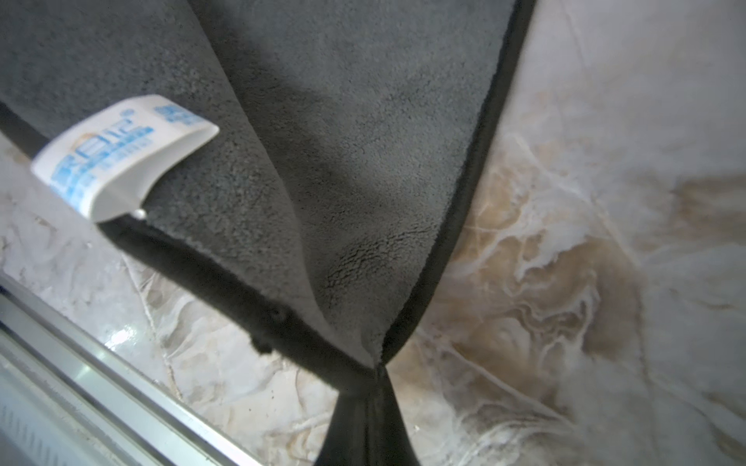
Planning a pinch grasp: is the white label narrower than the 50 millimeters finger gap? Write 1 for yes and 0 for no.
Answer: 1
Distance of the white label from the lens? A rough figure will do.
Answer: 66 millimeters.
